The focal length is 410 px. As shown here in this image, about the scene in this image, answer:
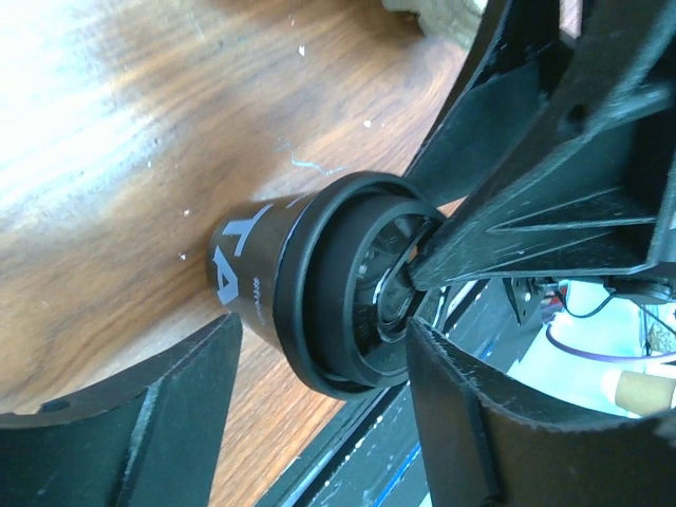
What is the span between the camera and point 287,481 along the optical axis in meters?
0.270

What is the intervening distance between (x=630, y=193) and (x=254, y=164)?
17.5 centimetres

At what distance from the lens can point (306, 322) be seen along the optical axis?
0.449 feet

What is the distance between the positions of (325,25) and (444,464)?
0.246 metres

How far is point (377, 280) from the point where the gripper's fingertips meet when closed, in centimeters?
2.7

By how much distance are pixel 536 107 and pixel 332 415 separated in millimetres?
229

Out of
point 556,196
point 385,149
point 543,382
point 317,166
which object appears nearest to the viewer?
point 556,196

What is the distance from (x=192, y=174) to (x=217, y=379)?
0.401ft

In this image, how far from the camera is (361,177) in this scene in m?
0.146

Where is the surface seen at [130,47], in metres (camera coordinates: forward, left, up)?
(0.181, 0.095, 0.093)

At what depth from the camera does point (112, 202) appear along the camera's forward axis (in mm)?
183

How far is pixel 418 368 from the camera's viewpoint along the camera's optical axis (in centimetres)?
12.7

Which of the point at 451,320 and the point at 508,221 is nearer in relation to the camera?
the point at 508,221

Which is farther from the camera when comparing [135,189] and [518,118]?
[135,189]

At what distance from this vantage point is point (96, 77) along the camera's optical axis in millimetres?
174

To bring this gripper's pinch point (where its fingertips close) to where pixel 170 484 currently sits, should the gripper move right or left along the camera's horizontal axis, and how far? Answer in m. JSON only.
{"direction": "left", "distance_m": 0.029}

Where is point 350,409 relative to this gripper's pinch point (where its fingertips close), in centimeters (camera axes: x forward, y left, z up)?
(15.4, -1.2, -8.8)

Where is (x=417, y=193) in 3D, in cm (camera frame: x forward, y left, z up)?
(16.8, -3.0, 2.6)

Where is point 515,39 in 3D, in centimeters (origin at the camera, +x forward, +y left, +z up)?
(14.4, -6.0, 7.7)

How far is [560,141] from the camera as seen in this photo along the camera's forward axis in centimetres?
10.7

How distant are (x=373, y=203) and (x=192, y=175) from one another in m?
0.110

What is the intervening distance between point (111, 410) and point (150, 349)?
0.146m

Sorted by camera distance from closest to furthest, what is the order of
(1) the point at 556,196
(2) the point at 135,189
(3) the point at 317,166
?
(1) the point at 556,196 → (2) the point at 135,189 → (3) the point at 317,166

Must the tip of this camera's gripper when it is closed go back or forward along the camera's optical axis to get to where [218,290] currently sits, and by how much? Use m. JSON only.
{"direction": "forward", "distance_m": 0.045}

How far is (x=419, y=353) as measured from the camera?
125 mm

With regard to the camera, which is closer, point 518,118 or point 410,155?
point 518,118

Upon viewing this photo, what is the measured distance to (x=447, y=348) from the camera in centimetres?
11.1
